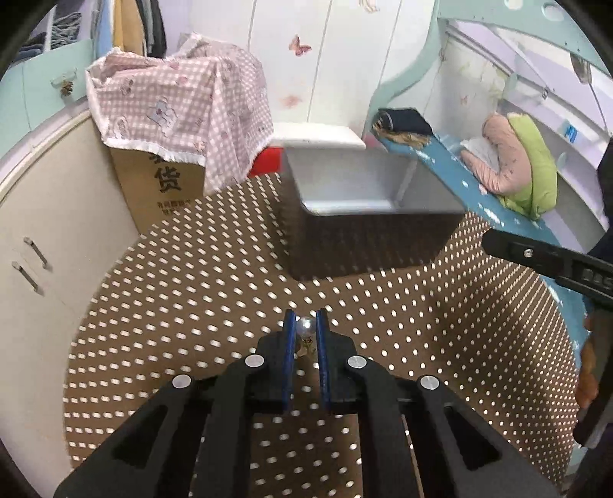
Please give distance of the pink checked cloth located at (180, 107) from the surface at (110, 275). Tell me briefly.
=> About 56.1 cm, straight-line.
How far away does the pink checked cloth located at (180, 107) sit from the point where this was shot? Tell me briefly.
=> Around 48.2 cm.
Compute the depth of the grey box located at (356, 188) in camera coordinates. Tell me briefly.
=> I'd say 24.1 cm.
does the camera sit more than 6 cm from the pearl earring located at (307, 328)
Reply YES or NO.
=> YES.
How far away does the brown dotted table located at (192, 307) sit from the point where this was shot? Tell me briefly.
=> 15.5 cm from the camera.
